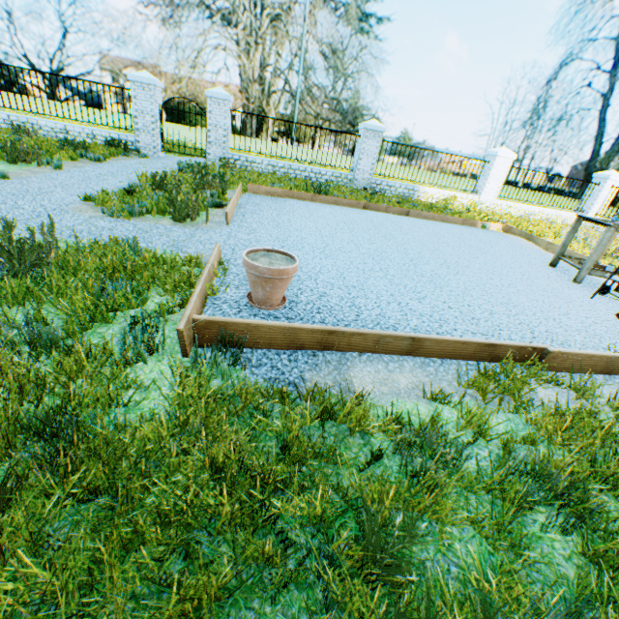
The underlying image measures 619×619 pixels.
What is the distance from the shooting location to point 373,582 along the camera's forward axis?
1.32 meters

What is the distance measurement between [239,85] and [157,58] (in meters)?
13.2

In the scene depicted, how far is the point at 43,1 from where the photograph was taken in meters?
42.1

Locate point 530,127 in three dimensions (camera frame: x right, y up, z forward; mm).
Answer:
(37555, 30981, 52594)

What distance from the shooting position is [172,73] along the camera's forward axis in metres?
51.8

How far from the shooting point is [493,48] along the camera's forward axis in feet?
162

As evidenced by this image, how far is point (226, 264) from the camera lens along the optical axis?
3760 millimetres

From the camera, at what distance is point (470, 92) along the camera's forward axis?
5334cm

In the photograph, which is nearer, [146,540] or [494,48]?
[146,540]

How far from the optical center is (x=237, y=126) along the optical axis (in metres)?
58.4

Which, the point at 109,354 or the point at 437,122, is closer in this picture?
the point at 109,354

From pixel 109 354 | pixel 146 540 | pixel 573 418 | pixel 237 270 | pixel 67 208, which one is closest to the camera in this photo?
pixel 146 540

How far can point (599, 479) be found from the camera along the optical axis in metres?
1.95

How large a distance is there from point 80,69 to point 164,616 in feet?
228

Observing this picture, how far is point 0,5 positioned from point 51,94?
977 cm

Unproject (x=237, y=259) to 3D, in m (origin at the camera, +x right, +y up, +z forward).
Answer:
(-0.91, 0.63, 3.93)

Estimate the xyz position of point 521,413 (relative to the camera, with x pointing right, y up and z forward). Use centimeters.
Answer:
(164, -80, 239)

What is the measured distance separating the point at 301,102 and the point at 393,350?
2645 inches

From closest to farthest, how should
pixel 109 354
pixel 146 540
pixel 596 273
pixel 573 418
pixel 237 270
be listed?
pixel 146 540 < pixel 109 354 < pixel 573 418 < pixel 237 270 < pixel 596 273

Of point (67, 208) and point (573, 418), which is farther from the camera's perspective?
point (67, 208)

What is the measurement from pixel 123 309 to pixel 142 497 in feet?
5.63

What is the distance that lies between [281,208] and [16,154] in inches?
226

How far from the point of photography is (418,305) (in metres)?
3.42
